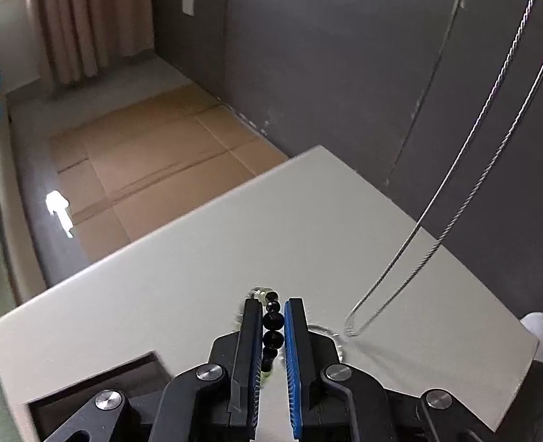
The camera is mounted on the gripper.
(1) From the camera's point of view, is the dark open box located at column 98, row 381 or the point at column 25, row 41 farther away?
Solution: the point at column 25, row 41
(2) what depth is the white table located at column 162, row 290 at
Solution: 26.7 cm
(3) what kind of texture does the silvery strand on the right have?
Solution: fine, beaded chain links
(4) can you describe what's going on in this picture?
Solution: a black gripper is reaching over a white table, with some dark round beads showing between its fingers. a thin silvery chain hangs down on the right, and part of a dark box shows at the lower left. behind the table there's a dark grey panel, some flat brown stuff low down and a bit of curtain.
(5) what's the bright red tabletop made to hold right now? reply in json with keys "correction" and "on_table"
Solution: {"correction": "the tabletop is white, not bright red", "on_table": ["dark box", "beaded strand", "silvery chain"]}
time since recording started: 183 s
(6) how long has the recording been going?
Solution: 183 s
